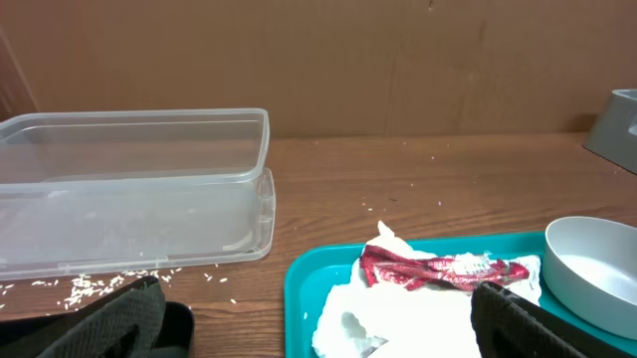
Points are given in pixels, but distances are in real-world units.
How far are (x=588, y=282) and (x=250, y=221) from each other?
0.29 m

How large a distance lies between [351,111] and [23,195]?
0.48m

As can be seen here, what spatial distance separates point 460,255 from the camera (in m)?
0.31

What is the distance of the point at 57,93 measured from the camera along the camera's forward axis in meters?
0.54

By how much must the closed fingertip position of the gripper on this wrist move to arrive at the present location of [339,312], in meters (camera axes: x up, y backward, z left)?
(-0.074, -0.167, -0.017)

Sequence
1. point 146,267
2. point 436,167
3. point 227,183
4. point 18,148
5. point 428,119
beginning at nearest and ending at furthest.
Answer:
point 227,183 → point 146,267 → point 18,148 → point 436,167 → point 428,119

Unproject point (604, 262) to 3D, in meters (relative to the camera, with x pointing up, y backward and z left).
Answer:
(-0.083, -0.323, -0.287)

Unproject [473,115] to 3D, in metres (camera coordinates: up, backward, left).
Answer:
(0.125, -0.627, -0.298)

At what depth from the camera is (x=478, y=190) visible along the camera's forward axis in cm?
46.6

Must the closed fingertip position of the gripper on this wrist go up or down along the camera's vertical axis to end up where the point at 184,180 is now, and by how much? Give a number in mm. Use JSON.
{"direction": "up", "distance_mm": 33}

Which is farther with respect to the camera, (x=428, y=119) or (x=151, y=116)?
(x=428, y=119)

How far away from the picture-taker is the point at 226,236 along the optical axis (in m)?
0.33

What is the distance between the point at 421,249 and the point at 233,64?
0.42m

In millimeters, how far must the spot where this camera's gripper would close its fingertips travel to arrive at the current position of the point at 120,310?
50

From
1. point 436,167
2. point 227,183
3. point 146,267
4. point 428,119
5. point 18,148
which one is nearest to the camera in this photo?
point 227,183

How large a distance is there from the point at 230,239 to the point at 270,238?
4.7cm

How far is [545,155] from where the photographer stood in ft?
1.86

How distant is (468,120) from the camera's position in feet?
2.08

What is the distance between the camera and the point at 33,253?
310 mm

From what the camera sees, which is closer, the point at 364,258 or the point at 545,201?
the point at 364,258

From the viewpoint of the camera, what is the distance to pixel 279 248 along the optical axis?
35.6 centimetres

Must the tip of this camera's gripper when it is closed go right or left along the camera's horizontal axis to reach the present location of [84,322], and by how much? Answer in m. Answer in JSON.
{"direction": "left", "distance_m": 0.047}

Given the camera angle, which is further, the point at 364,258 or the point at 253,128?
the point at 253,128

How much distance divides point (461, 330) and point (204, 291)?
22.4cm

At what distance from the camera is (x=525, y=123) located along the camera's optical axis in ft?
2.12

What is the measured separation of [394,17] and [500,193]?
32.1 centimetres

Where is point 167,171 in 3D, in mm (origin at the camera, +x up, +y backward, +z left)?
(13, -479, 227)
